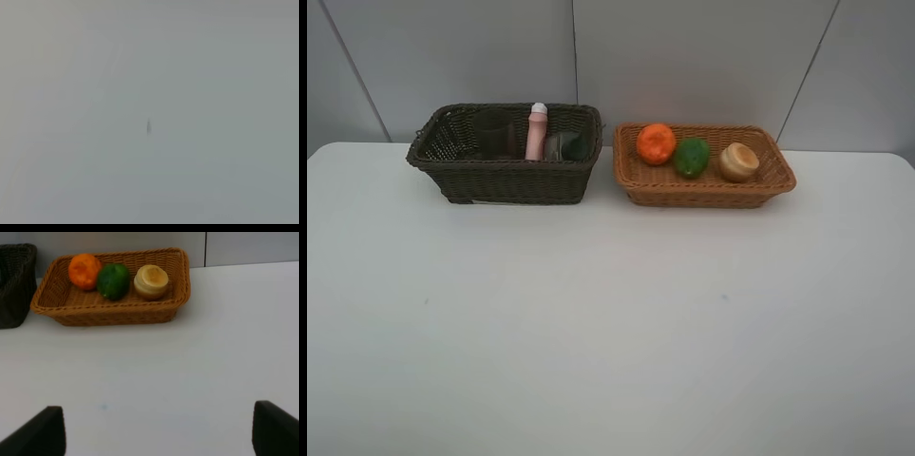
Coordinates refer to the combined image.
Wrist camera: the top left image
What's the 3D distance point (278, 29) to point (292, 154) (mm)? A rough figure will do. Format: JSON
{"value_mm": 123}
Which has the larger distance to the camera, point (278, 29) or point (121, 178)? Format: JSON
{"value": "point (278, 29)"}
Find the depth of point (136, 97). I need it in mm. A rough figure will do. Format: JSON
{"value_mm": 420}
